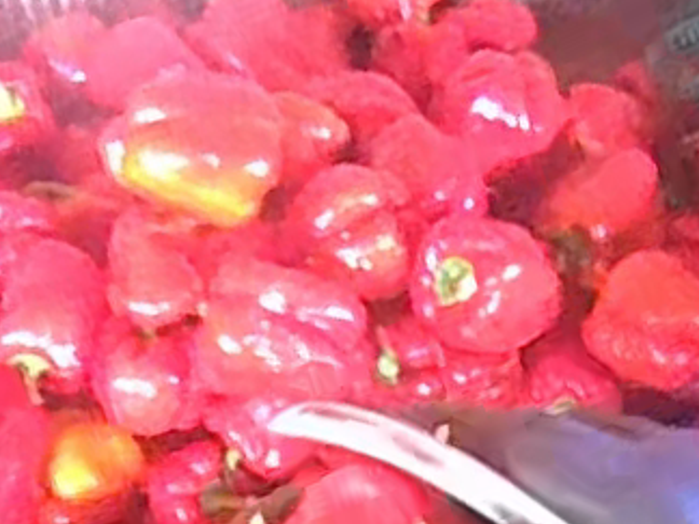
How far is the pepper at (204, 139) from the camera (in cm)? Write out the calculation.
Opposite edges: (103, 148), (284, 148)
Real span ≈ 11.9 cm
Span in the image = 284 − 103 = 181 px
Focal length ≈ 1270 px
Distance from the camera = focal length × real span ÷ span in the image = 1270 × 11.9 ÷ 181 = 83.5 cm
